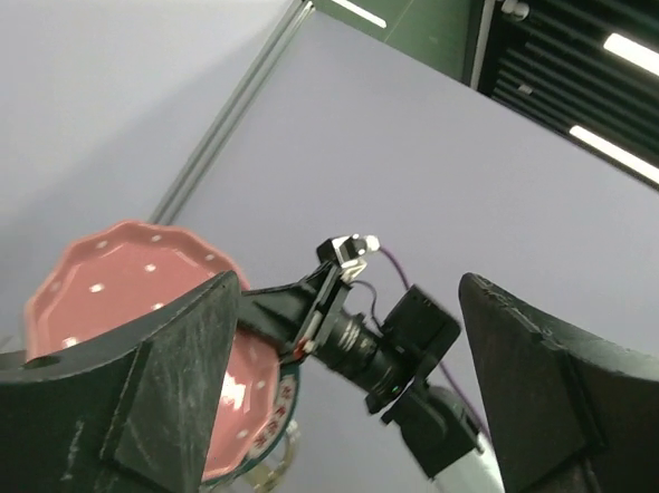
Question: Figure out whether the pink plate at (102, 293) lies left or right of the hand. Answer in a sentence.
Answer: Aligning the TCP with the pink plate at (102, 293) requires a shift to the left.

Question: So how far away from us is the pink plate at (102, 293) in this picture? Answer in a sentence.
Answer: Looking through the camera, the pink plate at (102, 293) is about 30.6 cm away.

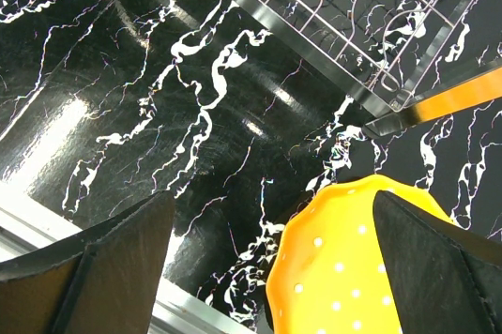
Question: Figure out whether the orange polka-dotted plate at (357, 289) lies left or right of the hand. Answer in a sentence.
Answer: Aligning the TCP with the orange polka-dotted plate at (357, 289) requires a shift to the right.

Question: So how far away from us is the orange polka-dotted plate at (357, 289) in this picture? Answer in a sentence.
Answer: Looking through the camera, the orange polka-dotted plate at (357, 289) is about 34.0 cm away.

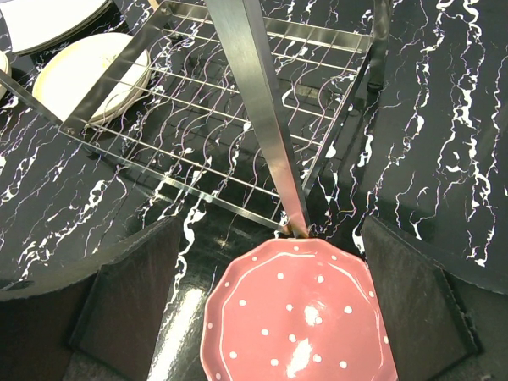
Question: Figure out whether the pink dotted plate at (295, 330) lies left or right of the hand. Answer in a sentence.
Answer: Aligning the TCP with the pink dotted plate at (295, 330) requires a shift to the right.

Question: So how far away from us is the pink dotted plate at (295, 330) in this picture? Answer in a sentence.
Answer: Looking through the camera, the pink dotted plate at (295, 330) is about 34.0 cm away.

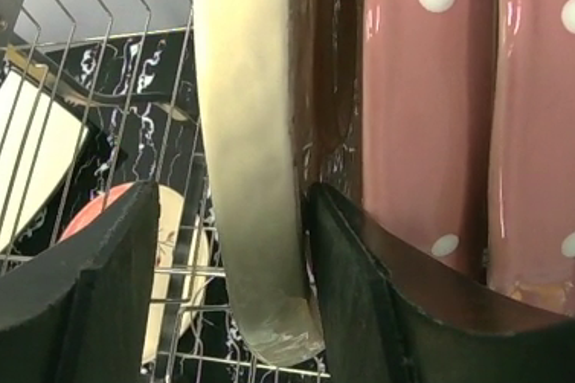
Question: So how far away from us is the cream plate at (256, 52) in this picture? Answer in a sentence.
Answer: Looking through the camera, the cream plate at (256, 52) is about 10.3 cm away.

